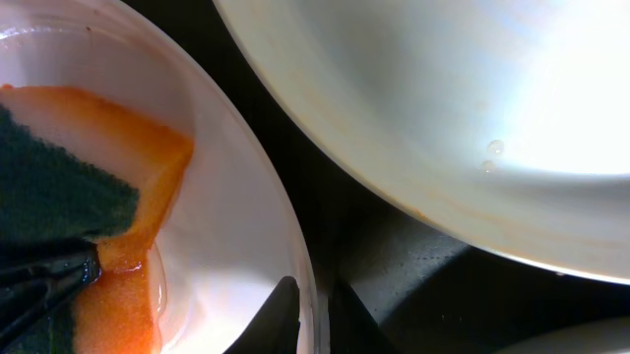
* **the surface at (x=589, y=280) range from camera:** 0.084 metres
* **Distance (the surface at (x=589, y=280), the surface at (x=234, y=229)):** 0.101 metres
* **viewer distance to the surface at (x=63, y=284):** 0.098 metres
